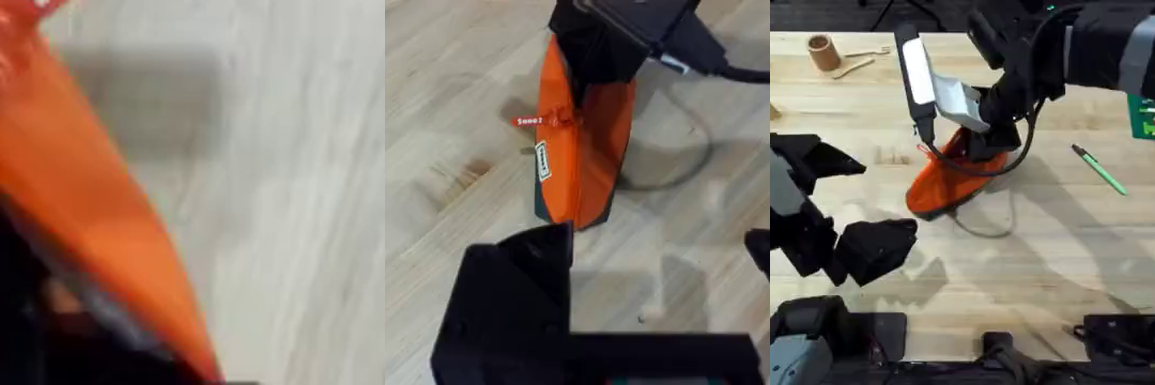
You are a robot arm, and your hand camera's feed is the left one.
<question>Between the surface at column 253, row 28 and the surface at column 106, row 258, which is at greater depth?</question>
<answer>the surface at column 253, row 28</answer>
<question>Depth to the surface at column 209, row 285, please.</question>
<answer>about 28 centimeters</answer>
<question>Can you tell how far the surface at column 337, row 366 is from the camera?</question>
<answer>about 30 centimeters</answer>
